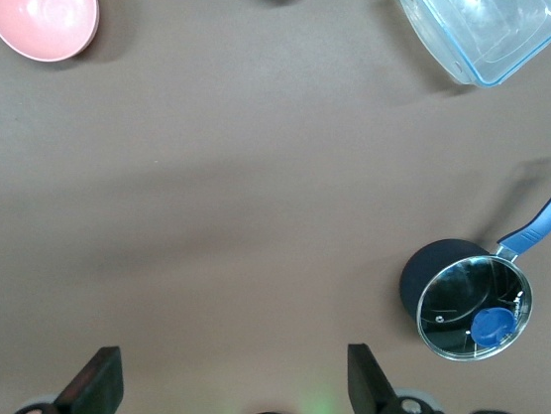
Looking at this photo, what's the depth of the surface at <460, 156> in centimeters? Return JSON. Answer: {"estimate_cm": 59.0}
In three-dimensional space, how far apart are the surface at <241, 134> and the surface at <375, 304> in centimeters? Return JSON. Answer: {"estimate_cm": 35.7}
Estimate the camera's range to the surface at <277, 342>. (Unit: centimeters) Return JSON. Answer: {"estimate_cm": 66.0}
At what distance from the camera does the surface at <241, 134> appear in centimeters? Return JSON. Answer: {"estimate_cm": 56.4}
Estimate the camera's range to the surface at <434, 176>. (Unit: centimeters) Return JSON. Answer: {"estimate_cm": 59.6}
